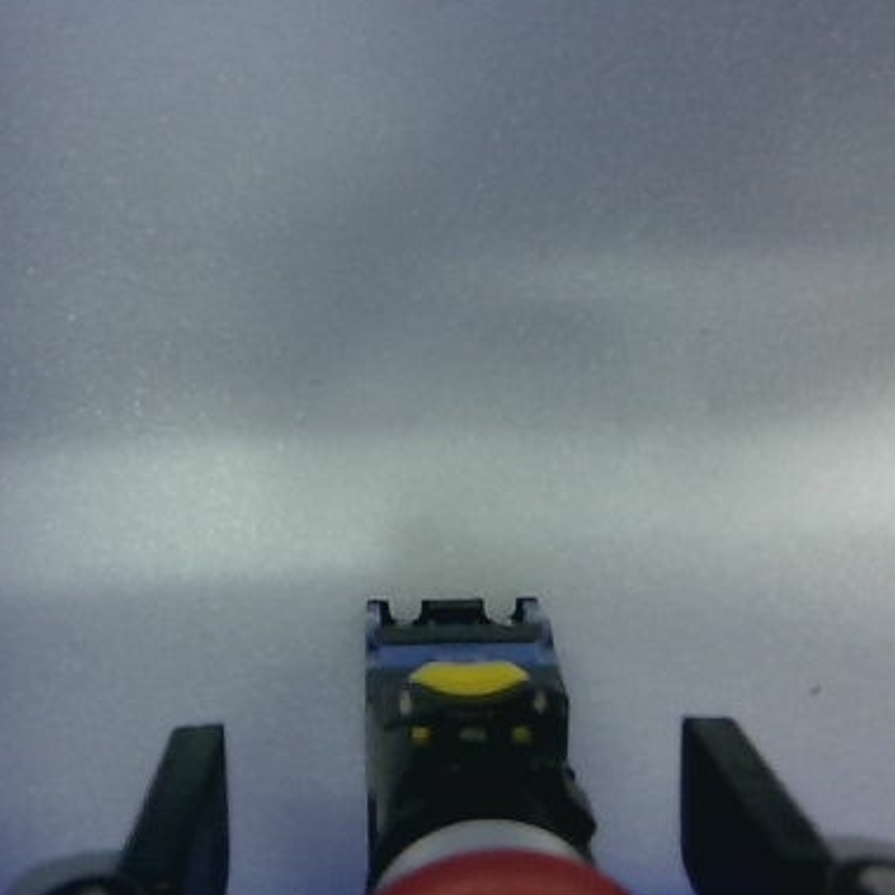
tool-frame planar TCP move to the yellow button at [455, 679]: 0.1 cm to the right and 1.0 cm up
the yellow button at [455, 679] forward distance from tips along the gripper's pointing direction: 1.2 cm
